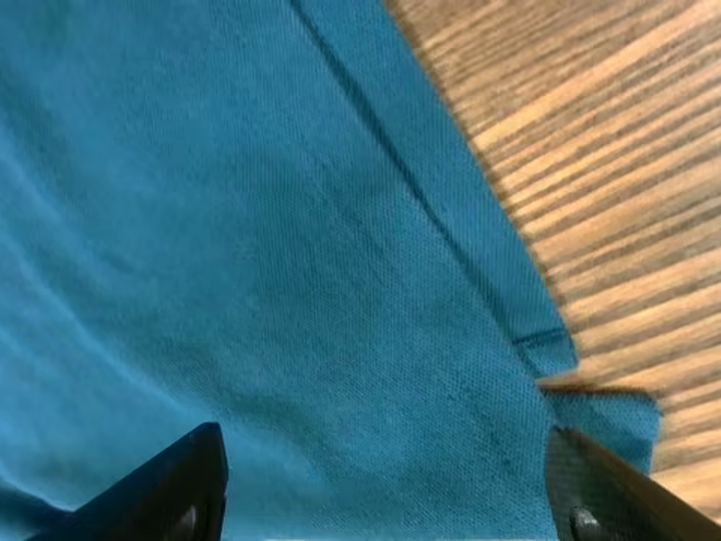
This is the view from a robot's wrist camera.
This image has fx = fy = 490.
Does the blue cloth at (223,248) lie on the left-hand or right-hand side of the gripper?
left
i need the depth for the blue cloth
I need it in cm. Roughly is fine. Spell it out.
fifteen centimetres
